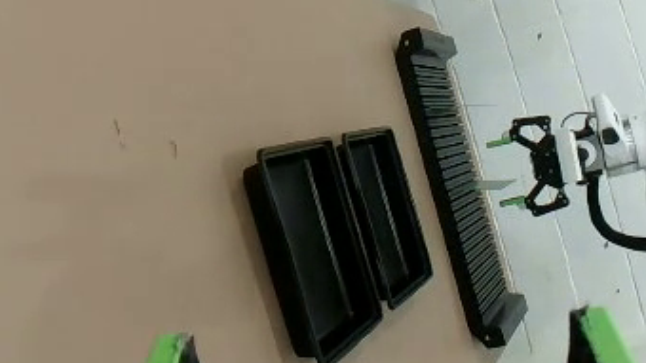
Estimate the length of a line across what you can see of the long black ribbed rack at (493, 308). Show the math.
Real span ≈ 48.1 cm
Edges: (418, 28), (504, 343)
Span in the image = √((504 − 418)² + (343 − 28)²) = 327 px
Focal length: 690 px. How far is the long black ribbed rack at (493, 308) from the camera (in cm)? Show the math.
Distance from the camera = focal length × real span / span in the image = 690 × 48.1 / 327 = 101.5 cm
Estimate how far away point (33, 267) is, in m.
0.34
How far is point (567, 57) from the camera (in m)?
2.04
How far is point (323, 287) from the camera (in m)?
0.63
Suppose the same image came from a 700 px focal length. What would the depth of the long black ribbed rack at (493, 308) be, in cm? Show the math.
Distance from the camera = focal length × real span / span in the image = 700 × 48.1 / 327 = 103.0 cm
